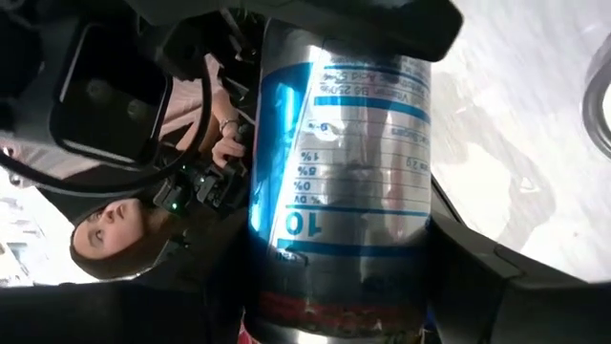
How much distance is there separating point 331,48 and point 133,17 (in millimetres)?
78

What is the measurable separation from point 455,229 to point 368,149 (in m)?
0.039

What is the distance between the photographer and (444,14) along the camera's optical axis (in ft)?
0.223

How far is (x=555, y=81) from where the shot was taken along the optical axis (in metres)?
0.219

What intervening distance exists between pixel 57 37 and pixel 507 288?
0.460 feet

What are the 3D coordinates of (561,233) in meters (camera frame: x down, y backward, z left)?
(0.056, -0.278, -0.235)

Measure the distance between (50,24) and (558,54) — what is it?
0.279 m

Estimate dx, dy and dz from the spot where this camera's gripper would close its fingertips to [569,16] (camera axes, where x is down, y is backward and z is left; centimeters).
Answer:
(-11.6, -8.5, -15.7)

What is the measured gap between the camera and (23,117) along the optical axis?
0.315ft

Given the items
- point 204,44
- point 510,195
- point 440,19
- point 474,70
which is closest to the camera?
point 440,19

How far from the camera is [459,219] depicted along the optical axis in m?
0.382

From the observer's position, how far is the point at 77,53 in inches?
4.00

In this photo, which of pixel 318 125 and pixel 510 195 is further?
pixel 510 195

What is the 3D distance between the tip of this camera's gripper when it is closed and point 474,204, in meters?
0.303

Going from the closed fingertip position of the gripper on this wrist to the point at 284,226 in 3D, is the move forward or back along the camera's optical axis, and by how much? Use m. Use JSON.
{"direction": "back", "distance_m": 0.036}

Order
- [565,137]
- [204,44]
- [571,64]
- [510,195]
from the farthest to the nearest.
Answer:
[510,195] → [565,137] → [571,64] → [204,44]

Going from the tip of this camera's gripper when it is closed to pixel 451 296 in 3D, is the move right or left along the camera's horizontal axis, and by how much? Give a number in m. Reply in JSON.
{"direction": "right", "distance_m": 0.028}

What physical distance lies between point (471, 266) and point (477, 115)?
0.257 metres

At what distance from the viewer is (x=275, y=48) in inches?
3.30

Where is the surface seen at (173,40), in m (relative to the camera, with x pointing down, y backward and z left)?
(-0.048, -0.112, 0.048)

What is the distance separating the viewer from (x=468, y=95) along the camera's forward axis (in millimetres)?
283

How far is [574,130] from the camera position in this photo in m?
0.225

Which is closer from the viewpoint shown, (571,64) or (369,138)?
(369,138)

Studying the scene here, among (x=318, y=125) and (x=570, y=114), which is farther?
(x=570, y=114)

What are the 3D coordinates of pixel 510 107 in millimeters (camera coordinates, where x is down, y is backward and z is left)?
(-54, -256, -173)

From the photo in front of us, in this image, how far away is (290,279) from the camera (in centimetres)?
7.1

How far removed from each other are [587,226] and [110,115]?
0.346 metres
